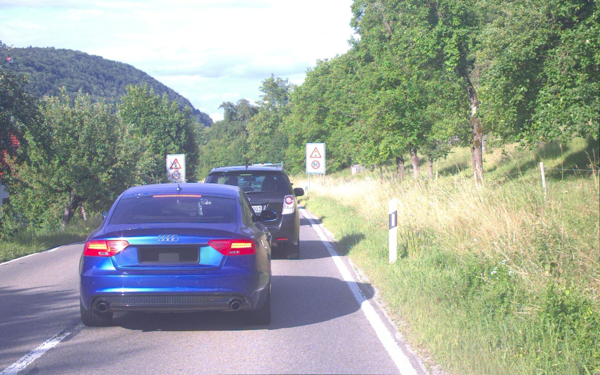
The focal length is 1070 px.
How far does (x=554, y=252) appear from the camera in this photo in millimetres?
12418

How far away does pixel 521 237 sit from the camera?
45.5ft

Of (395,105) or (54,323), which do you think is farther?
(395,105)

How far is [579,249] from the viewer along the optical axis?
485 inches

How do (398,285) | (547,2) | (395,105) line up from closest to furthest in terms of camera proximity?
(398,285) → (547,2) → (395,105)

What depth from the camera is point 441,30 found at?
30.0 m

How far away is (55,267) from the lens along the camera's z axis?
58.9 ft

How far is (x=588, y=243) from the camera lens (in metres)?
14.1

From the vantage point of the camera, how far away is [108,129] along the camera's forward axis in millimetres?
48106

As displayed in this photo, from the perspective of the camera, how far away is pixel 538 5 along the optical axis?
88.3 feet

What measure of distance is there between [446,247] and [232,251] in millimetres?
6033

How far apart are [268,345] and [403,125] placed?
35.4 meters

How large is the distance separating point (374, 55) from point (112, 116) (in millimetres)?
12187

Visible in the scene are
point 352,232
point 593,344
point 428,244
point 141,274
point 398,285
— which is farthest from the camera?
point 352,232

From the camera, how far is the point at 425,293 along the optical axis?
39.0 ft

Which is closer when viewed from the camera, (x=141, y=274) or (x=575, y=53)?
(x=141, y=274)

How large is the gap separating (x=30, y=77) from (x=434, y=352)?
2265 cm

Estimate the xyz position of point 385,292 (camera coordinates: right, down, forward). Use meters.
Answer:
(1.11, 1.37, 13.55)

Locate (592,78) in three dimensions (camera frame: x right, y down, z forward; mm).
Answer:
(7003, -2481, 25518)

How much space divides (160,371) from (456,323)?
122 inches

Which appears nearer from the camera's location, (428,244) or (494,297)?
(494,297)

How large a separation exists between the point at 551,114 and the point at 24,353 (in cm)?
1880

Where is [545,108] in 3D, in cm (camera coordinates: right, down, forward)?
(682, -205, 2950)
